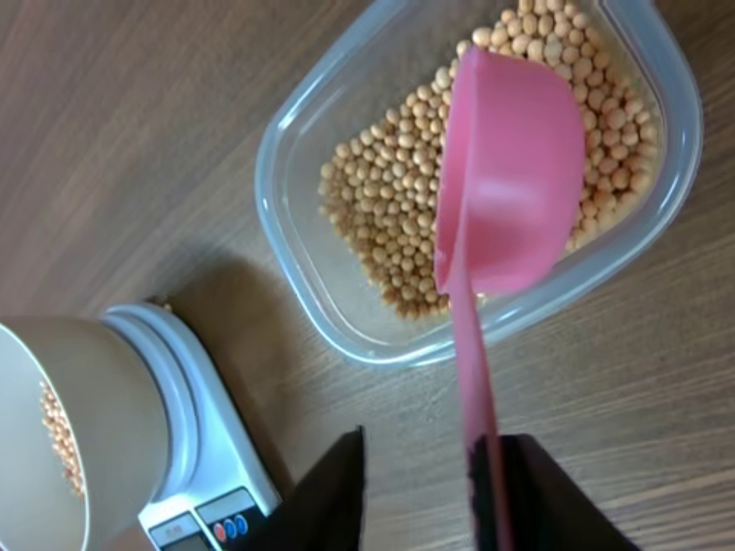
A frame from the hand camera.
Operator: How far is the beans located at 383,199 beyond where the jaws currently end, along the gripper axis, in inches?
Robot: 5.9 inches
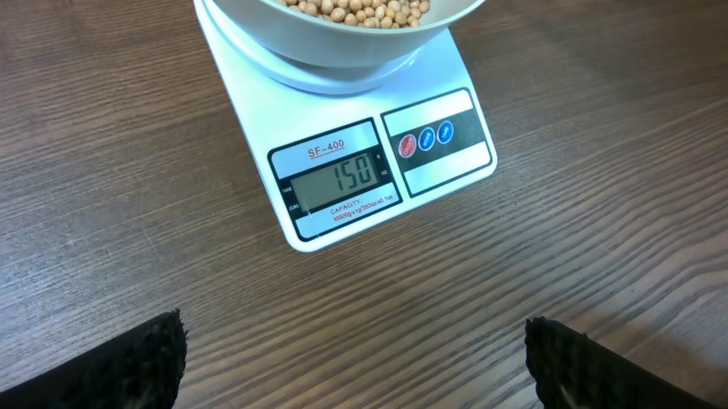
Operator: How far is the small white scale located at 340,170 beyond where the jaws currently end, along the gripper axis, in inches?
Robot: 5.3 inches
